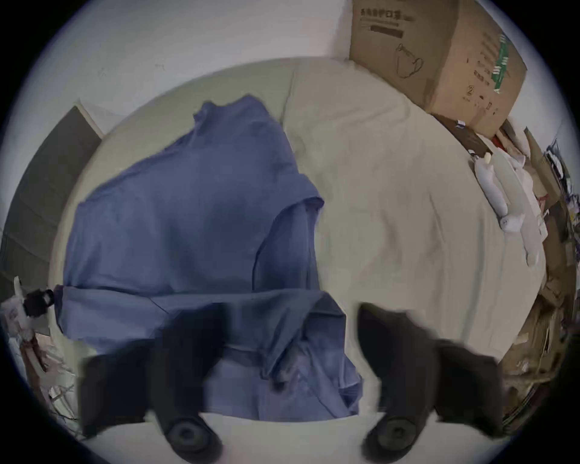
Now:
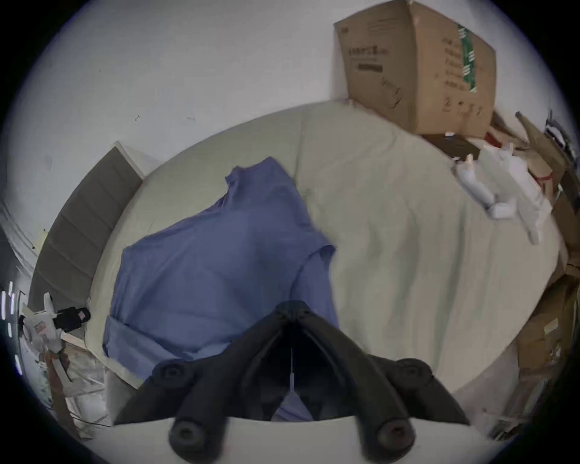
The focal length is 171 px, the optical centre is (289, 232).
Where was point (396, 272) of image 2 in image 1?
[416, 292]
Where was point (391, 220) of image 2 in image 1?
[412, 213]
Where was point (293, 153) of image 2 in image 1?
[278, 100]
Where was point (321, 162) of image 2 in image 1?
[316, 114]
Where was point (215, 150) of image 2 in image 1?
[181, 98]
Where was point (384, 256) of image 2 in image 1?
[403, 267]
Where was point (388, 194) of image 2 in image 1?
[407, 173]
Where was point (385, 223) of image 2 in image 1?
[405, 215]
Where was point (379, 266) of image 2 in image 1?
[396, 281]
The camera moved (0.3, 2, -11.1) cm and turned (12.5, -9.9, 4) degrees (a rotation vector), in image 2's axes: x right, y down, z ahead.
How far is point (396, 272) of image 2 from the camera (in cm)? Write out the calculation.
Same point in image 1: (416, 292)
Lens distortion: too large to triangulate
Depth by eye ~ 20.8 cm
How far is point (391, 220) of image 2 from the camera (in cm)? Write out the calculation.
Same point in image 1: (412, 213)
Lens distortion: too large to triangulate
Depth by eye ~ 25.7 cm
